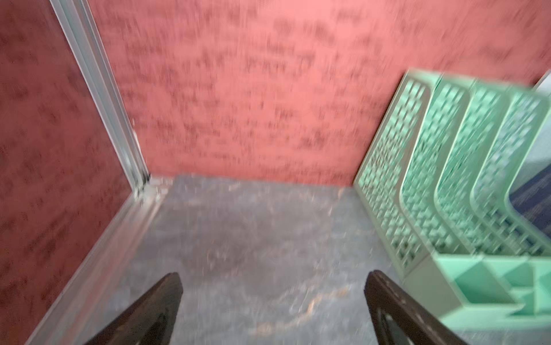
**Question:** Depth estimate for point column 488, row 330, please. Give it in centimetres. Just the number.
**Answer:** 30.8

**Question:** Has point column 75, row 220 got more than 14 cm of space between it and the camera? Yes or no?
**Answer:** Yes.

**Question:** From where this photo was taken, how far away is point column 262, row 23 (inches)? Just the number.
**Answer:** 13.0

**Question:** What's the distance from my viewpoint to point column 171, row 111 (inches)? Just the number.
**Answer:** 16.4

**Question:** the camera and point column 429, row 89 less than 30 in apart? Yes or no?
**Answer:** Yes.

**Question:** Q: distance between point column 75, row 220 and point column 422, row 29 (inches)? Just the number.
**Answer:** 27.2

